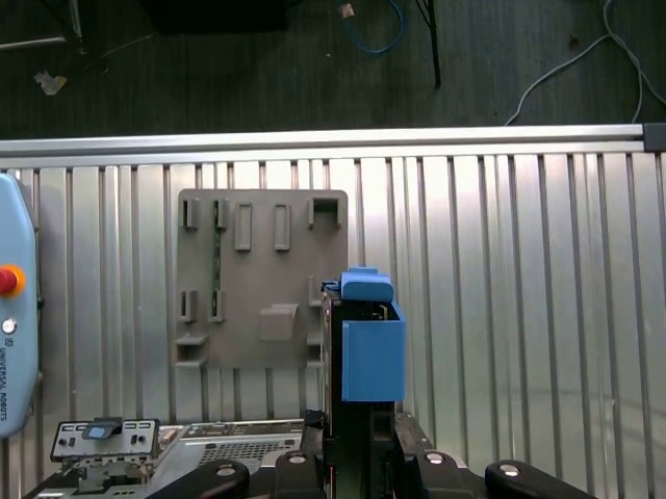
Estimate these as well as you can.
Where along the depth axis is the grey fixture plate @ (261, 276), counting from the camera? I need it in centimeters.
49.9 cm
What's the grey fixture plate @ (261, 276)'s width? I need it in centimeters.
18.3 cm
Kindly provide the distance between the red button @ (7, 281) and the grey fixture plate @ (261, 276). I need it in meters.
0.272 m
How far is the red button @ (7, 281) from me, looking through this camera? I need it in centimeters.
44.0 cm
